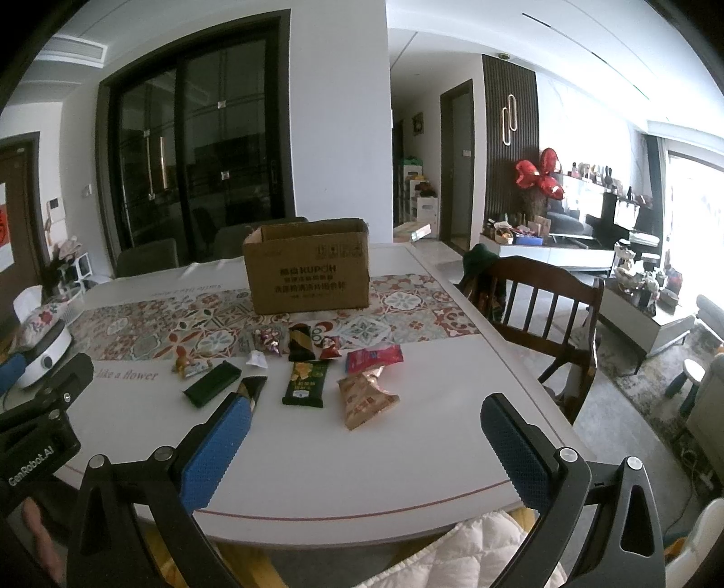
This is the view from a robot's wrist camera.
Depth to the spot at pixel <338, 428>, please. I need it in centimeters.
29.4 cm
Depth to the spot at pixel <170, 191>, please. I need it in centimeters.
143.3 cm
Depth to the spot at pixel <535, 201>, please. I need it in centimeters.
224.3 cm
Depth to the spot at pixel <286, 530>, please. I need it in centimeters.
18.4 cm
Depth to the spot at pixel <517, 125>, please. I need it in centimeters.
196.4 cm
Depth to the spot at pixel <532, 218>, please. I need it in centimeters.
233.3 cm
